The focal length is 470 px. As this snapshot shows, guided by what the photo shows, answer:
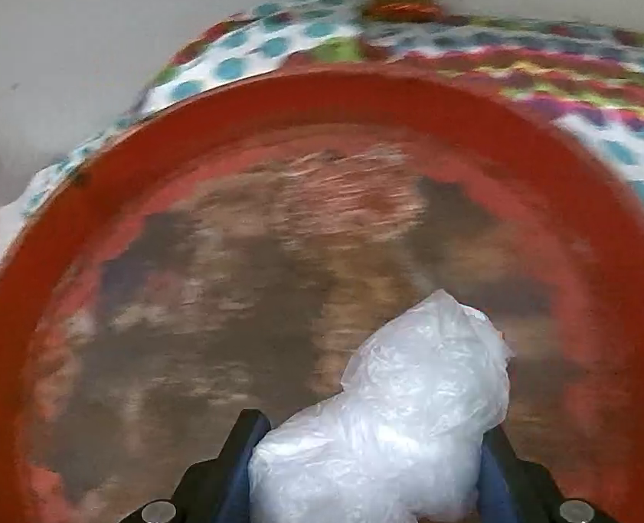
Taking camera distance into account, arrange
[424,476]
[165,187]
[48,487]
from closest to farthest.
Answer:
1. [424,476]
2. [48,487]
3. [165,187]

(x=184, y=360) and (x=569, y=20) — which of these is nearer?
(x=184, y=360)

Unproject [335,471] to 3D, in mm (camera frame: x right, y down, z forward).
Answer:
(2, 42, 88)

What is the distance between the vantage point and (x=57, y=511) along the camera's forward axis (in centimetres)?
16.8

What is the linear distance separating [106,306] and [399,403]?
0.631ft

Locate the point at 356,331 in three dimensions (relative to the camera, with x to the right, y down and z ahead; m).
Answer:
(0.014, 0.030, 0.197)

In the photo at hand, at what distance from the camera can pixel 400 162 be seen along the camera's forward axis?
0.25 m

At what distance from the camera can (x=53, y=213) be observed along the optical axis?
240mm

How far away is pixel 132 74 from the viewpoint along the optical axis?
1.597ft

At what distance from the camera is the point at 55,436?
19.1cm

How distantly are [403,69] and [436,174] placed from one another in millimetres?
63

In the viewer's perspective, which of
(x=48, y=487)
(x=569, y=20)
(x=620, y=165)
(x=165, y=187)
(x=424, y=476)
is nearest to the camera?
(x=424, y=476)

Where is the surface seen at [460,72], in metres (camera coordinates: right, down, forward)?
(0.094, -0.134, 0.302)

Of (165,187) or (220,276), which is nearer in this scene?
(220,276)

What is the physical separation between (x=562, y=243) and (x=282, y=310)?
0.14m

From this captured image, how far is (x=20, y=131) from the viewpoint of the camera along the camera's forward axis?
0.58m

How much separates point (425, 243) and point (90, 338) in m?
0.17

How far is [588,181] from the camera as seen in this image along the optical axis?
0.609 feet

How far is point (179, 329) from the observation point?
0.21 m

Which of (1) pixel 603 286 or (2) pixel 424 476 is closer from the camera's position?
(2) pixel 424 476

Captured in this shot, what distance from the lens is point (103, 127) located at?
0.56 m

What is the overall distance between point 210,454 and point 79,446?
0.229 ft

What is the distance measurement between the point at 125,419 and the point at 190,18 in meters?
0.39
